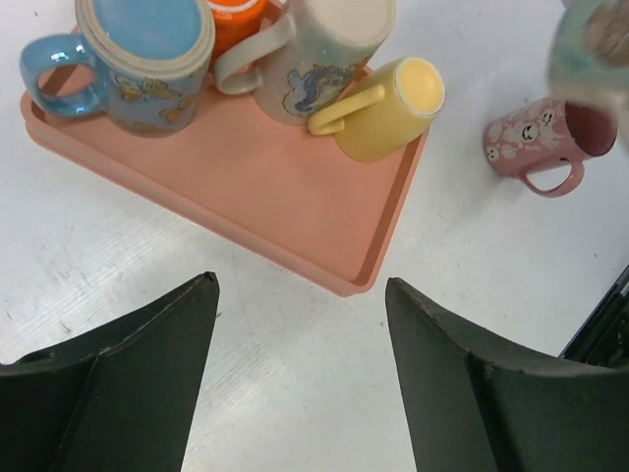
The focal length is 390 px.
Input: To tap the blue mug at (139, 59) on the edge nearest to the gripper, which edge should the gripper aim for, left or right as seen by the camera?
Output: right
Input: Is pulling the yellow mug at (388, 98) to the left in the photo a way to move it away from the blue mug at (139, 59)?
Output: no
